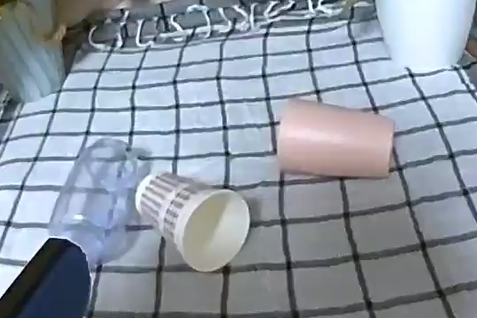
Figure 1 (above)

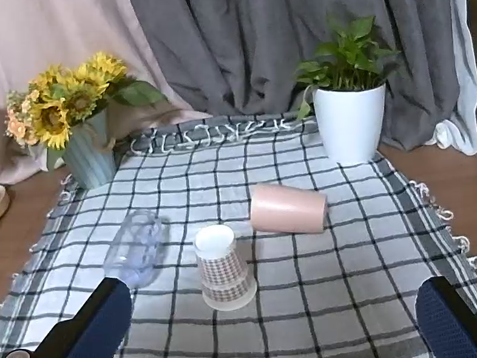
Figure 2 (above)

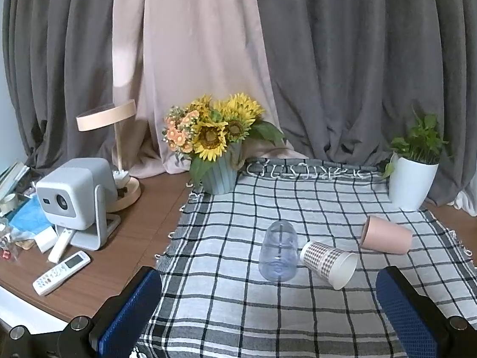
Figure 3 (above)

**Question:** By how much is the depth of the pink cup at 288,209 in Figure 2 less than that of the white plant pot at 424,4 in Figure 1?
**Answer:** 4.0 inches

